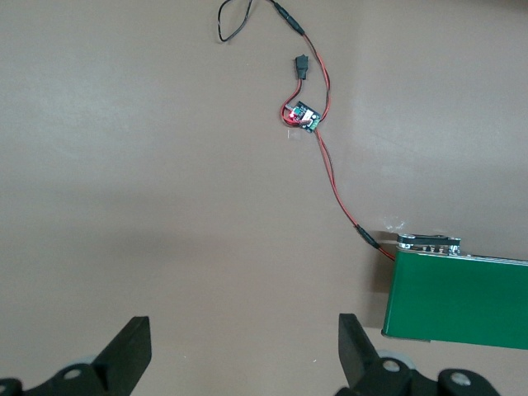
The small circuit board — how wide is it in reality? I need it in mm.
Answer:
Something like 34 mm.
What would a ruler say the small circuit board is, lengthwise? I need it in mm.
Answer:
About 51 mm, I think.
